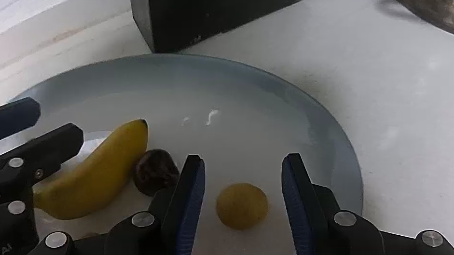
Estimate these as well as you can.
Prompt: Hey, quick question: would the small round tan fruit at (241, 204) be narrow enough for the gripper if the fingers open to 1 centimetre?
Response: nope

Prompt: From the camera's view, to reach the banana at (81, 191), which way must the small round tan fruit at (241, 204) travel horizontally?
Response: left

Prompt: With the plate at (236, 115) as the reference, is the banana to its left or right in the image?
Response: left

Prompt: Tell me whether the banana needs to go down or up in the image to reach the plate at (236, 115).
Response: up

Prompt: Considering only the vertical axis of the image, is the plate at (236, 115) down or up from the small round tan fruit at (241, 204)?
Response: up

